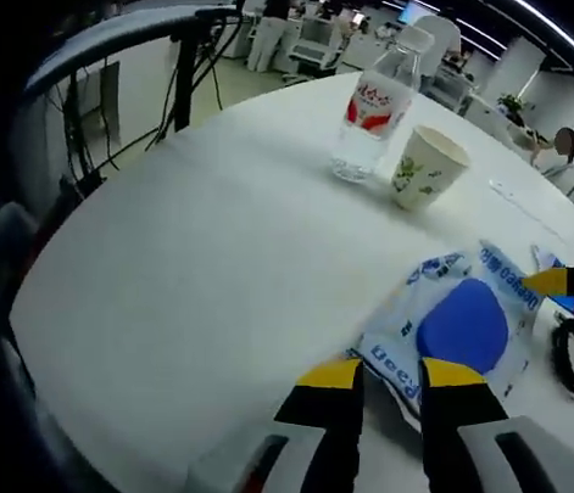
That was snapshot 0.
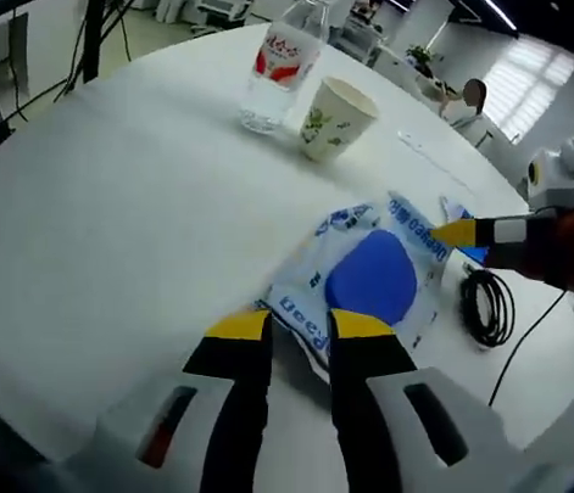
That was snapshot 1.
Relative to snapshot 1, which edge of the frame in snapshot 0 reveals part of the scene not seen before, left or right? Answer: left
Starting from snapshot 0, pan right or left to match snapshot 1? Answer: right
